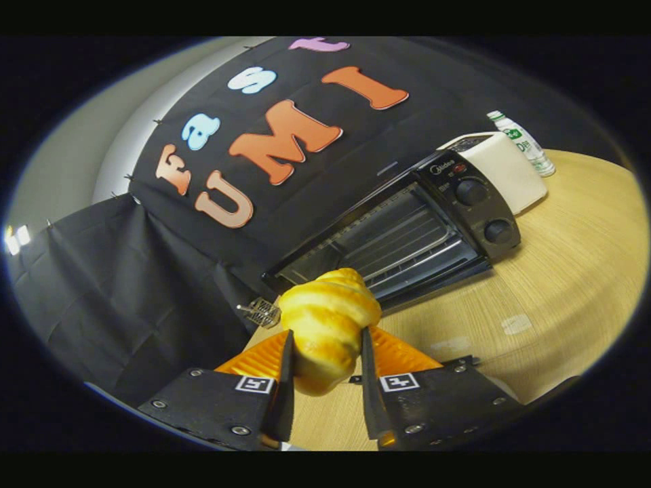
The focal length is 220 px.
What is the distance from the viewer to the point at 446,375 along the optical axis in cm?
6.1

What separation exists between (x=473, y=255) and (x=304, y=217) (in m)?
0.750

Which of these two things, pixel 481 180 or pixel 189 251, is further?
pixel 189 251

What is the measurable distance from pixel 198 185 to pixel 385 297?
100.8 centimetres

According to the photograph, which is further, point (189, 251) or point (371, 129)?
point (189, 251)

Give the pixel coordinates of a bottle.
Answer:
[522,141]

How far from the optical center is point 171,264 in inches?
41.75

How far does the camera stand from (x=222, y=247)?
111.2 centimetres

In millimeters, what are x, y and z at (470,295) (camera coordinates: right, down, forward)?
(177, 71, 222)

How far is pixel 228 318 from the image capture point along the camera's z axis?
115.6cm

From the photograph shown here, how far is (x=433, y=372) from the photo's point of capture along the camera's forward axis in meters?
0.065

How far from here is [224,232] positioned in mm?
1046

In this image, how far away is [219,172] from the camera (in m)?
0.854

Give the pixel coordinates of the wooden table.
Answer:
(567,272)

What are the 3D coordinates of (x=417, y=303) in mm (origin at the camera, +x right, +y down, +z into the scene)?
(134, 98, 293)

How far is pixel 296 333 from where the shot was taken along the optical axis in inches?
4.90

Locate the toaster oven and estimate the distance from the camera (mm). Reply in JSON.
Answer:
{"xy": [403, 233], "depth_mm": 381}

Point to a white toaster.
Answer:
[509, 169]

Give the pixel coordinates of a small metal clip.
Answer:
[262,312]

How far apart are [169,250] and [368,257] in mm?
1211

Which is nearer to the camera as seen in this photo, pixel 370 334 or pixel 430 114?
pixel 370 334

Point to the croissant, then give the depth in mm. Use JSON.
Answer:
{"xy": [327, 318], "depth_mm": 129}

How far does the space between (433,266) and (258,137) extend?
2.631 ft
